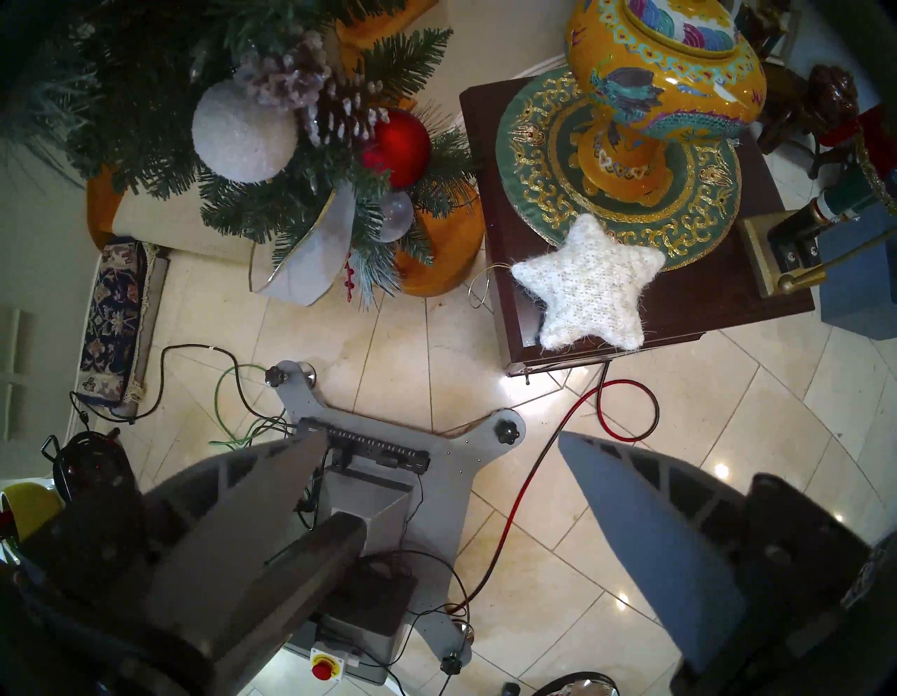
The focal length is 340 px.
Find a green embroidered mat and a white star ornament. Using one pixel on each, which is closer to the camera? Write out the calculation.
Green embroidered mat: at (534, 160), depth ≈ 33.0 cm
White star ornament: at (589, 283), depth ≈ 26.5 cm
Comparison: 26.5 < 33.0
Answer: white star ornament
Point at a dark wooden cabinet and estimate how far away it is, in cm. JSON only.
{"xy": [680, 310], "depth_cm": 29.7}
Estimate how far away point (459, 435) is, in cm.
90.5
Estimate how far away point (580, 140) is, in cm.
32.6
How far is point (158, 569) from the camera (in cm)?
4.6
